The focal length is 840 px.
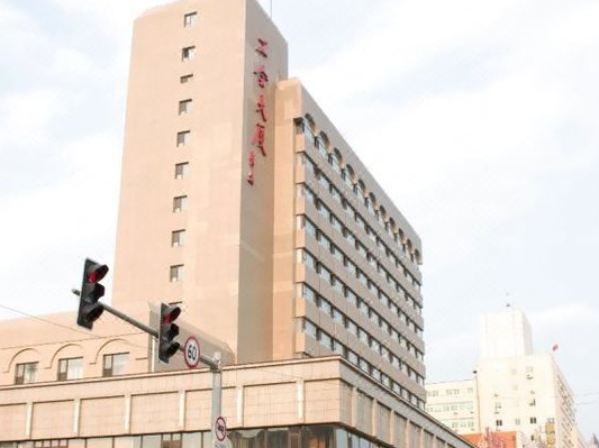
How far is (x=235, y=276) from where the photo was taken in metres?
58.0

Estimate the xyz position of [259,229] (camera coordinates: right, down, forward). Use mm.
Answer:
(-2992, 424, 62442)

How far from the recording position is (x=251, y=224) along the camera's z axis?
61.1 meters

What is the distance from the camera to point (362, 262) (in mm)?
78601

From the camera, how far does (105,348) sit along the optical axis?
53.5 m

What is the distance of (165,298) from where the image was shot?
60000 millimetres

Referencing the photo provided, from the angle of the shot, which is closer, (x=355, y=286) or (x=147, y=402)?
(x=147, y=402)

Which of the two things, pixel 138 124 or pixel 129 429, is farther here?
pixel 138 124

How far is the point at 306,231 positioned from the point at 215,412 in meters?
42.0

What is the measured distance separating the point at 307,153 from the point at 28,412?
2895 cm

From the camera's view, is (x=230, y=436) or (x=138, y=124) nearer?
(x=230, y=436)

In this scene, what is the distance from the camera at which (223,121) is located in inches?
2488

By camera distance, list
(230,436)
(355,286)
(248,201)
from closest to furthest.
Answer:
1. (230,436)
2. (248,201)
3. (355,286)

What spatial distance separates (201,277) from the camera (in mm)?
58852

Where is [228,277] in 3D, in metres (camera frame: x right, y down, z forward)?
(-4.89, 3.73, 58.11)

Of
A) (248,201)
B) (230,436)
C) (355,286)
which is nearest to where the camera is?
(230,436)

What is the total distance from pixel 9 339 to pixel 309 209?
24300 mm

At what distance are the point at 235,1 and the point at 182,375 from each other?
31048 millimetres

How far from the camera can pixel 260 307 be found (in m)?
60.9

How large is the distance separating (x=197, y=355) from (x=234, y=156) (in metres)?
41.5

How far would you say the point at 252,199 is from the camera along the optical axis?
6190 cm

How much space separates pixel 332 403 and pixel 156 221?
23.4m

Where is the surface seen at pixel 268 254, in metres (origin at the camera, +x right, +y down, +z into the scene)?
(-2.37, 2.29, 63.53)
